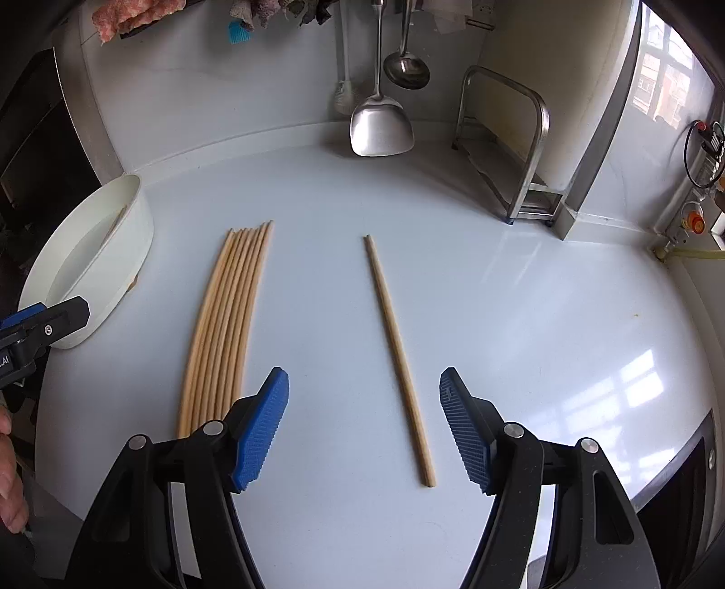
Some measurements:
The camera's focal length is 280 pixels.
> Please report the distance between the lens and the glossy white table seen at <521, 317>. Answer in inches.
Somewhere near 9.2 in.
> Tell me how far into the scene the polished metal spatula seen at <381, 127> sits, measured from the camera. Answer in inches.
About 13.3 in.
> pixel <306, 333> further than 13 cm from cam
Yes
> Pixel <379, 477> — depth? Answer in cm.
Around 16.6 cm.
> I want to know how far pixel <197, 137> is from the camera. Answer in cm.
37.2 cm from the camera.
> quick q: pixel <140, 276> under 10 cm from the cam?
No
